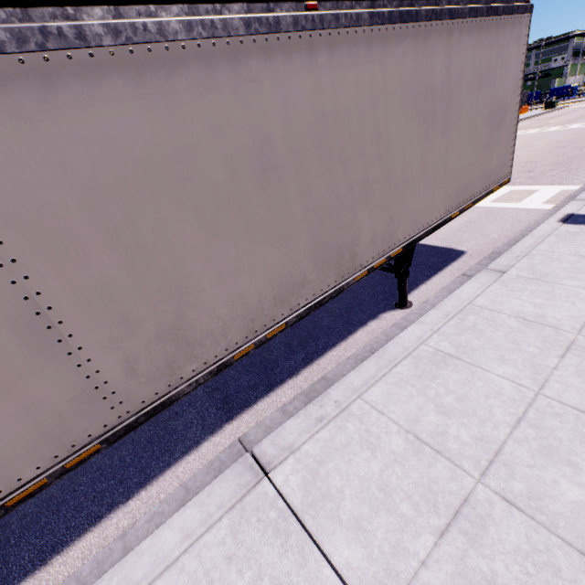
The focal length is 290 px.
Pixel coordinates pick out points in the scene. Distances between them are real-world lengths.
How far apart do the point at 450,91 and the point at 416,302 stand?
319 centimetres

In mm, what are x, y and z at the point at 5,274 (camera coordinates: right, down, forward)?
(-1786, -111, 1817)

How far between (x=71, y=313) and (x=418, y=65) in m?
4.44

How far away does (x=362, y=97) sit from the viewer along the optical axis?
10.3 feet

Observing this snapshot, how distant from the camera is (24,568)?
9.14ft

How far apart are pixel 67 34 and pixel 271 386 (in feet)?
12.5

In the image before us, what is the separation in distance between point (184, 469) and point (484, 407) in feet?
10.6

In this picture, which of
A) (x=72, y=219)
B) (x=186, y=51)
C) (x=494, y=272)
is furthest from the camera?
(x=494, y=272)

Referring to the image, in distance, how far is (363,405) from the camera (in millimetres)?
3193

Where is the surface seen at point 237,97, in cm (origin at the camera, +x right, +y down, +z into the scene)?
(-45, -158, 236)

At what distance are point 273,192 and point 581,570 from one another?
3.47 m

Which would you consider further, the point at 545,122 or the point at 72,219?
the point at 545,122

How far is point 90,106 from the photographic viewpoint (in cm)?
185

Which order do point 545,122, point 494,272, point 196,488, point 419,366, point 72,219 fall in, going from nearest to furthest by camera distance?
point 72,219
point 196,488
point 419,366
point 494,272
point 545,122

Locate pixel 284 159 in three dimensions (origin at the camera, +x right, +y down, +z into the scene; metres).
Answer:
(-0.07, -1.26, 2.77)

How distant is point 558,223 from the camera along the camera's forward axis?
6.50 m

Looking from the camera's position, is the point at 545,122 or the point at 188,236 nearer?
the point at 188,236

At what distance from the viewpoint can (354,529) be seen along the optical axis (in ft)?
7.27

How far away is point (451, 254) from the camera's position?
6754 millimetres

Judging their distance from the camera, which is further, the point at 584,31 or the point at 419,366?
the point at 584,31

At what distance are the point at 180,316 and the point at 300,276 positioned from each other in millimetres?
1342

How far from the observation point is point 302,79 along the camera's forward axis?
266 centimetres

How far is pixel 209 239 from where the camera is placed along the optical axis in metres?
2.54
